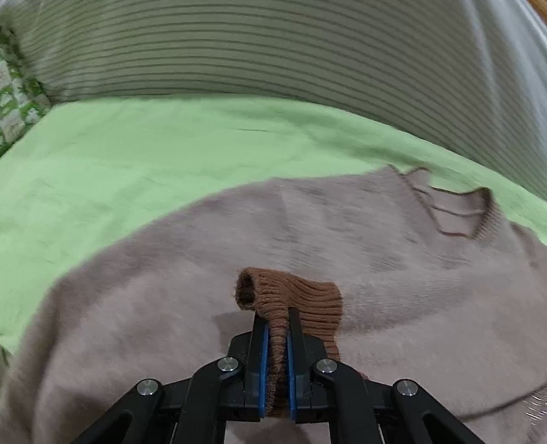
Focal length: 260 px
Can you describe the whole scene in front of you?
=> A grey-brown long-sleeved garment is spread out on a light green sheet, with one sleeve folded across it. My black gripper is at the bottom of the view, by the brown ribbed cuff of that sleeve. Behind the garment is a large grey striped fabric item, and part of a green and white patterned one shows at the left edge.
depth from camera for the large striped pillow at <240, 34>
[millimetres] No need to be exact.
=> The large striped pillow at <240, 34> sits about 187 millimeters away.
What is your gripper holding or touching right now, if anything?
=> It has the brown ribbed cuff of a sleeve between its fingers.
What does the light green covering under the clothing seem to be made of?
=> Smooth woven fabric, perhaps cotton
